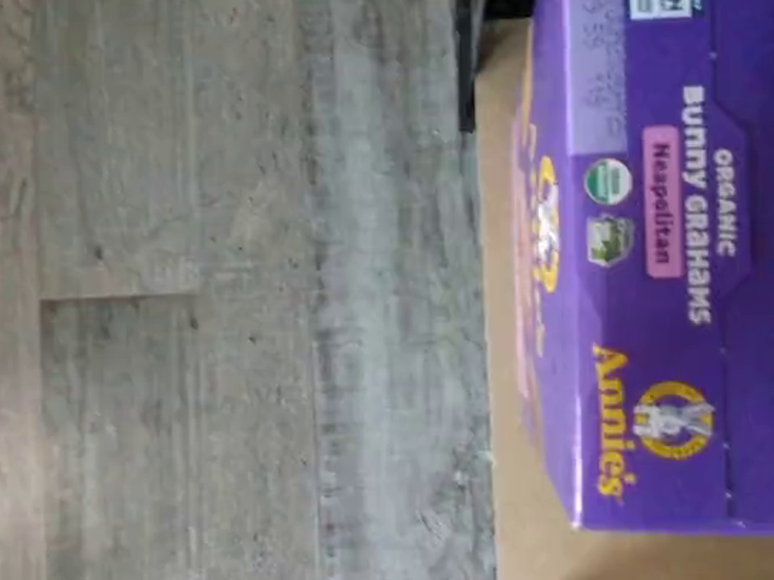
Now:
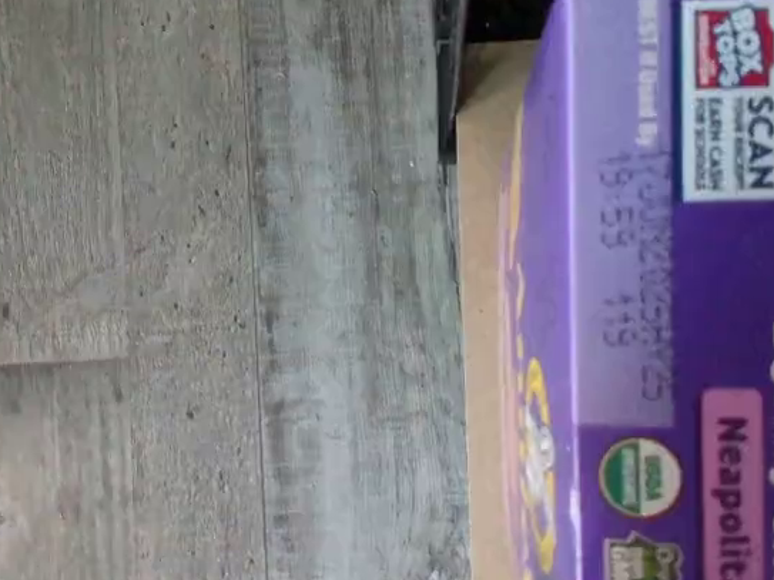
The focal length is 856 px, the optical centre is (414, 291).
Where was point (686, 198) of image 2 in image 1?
[632, 17]
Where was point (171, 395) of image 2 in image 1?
[237, 323]
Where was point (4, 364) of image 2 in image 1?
[97, 297]
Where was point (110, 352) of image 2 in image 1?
[186, 288]
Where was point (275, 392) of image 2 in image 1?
[323, 321]
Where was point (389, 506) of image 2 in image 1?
[420, 416]
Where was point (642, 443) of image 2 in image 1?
[609, 162]
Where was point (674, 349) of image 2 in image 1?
[627, 106]
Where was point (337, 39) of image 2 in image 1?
[374, 30]
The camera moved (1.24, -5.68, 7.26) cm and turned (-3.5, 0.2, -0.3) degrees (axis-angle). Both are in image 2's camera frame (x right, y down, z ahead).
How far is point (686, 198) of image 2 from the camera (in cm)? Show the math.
Same point in image 1: (632, 17)
Lens distortion: small
Corrected for the turn = (632, 17) rotated by (3.5, -0.2, 0.3) degrees = (635, -40)
Parallax in y = -40 − 198 = -238 px
Pixels from centre = -40 − 291 = -331 px
Depth = (focal length × move down − pixels from centre × move ahead) ÷ parallax = (856 × (-5.68) − (-331) × 7.26) ÷ (-238) = (-4862.08 − (-2403.06)) ÷ (-238) = -2459.02 ÷ (-238) = 10.3 cm
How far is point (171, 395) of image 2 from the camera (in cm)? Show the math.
Same point in image 1: (237, 323)
Lens distortion: small
Corrected for the turn = (237, 323) rotated by (3.5, -0.2, 0.3) degrees = (234, 270)
Parallax in y = 270 − 395 = -125 px
Pixels from centre = 270 − 291 = -21 px
Depth = (focal length × move down − pixels from centre × move ahead) ÷ parallax = (856 × (-5.68) − (-21) × 7.26) ÷ (-125) = (-4862.08 − (-152.46)) ÷ (-125) = -4709.62 ÷ (-125) = 37.7 cm
